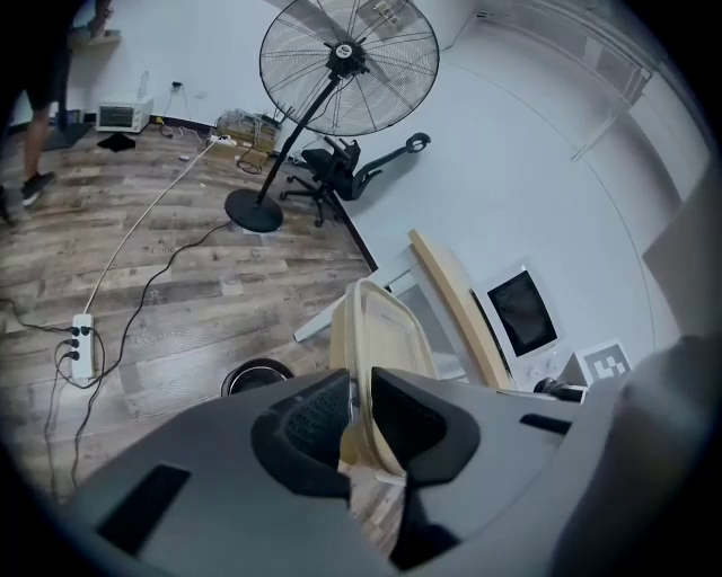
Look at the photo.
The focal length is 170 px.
**What depth would a depth sensor at the camera report for the spot at 232,216?
[A] 5.2 ft [B] 3.0 ft**
[B] 3.0 ft

**How much is the distance from the office chair at pixel 340,169 to the spot at 460,228?
[A] 3.9 ft [B] 1.9 ft**
[A] 3.9 ft

**Which one is farther, camera-wise: the office chair at pixel 340,169 or the round dark trash bin at pixel 256,374?
[A] the round dark trash bin [B] the office chair**
[B] the office chair

**How far back from the lens is the spot at 275,225?
[A] 1.8 ft [B] 16.7 ft [C] 3.8 ft [D] 8.0 ft**
[C] 3.8 ft

**What is the distance between the camera and the spot at 423,169?
[A] 1.3 ft [B] 9.1 ft [C] 4.7 ft [D] 2.5 ft**
[C] 4.7 ft

**Tell me how far into the scene the spot at 442,148 sits, measured from the camera.
[A] 2.4 ft [B] 4.3 ft [C] 0.8 ft [D] 1.4 ft**
[B] 4.3 ft

**distance from camera to the spot at 443,177?
[A] 3.0 ft [B] 4.4 ft**
[B] 4.4 ft

